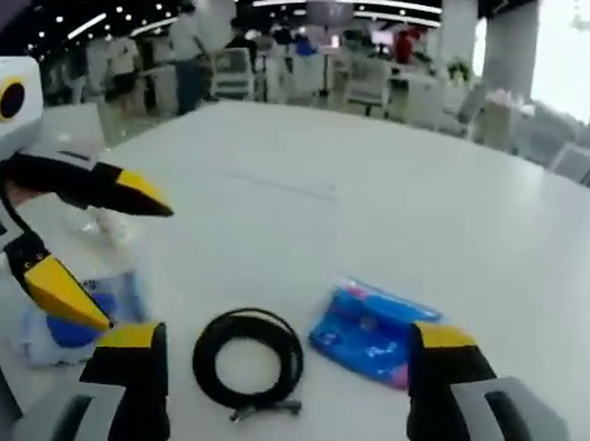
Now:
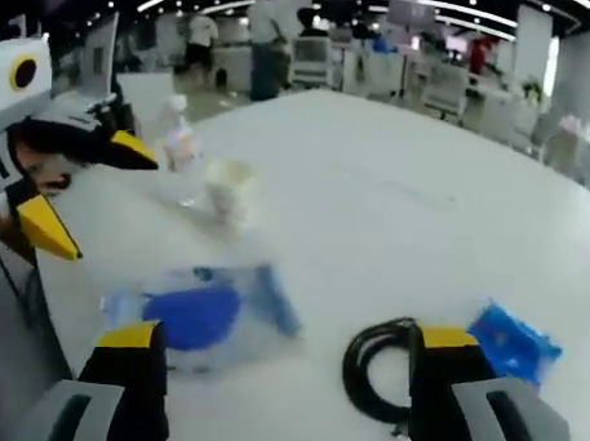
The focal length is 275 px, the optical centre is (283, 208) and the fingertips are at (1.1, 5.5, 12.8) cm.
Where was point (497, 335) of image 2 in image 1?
[362, 320]
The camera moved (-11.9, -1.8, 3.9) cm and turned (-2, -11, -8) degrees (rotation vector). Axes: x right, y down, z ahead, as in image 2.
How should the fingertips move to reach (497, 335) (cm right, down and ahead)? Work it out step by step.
Same point in image 1: (362, 320)
Lens distortion: too large to triangulate
Estimated depth ≈ 20.4 cm
Right of the camera ≈ 23.1 cm
Down from the camera ≈ 13.8 cm
Offset = (right, down, depth) − fingertips = (23.1, 13.8, 20.4) − (1.1, 5.5, 12.8) = (22.0, 8.3, 7.6) cm
Would the fingertips close on that exact spot? no
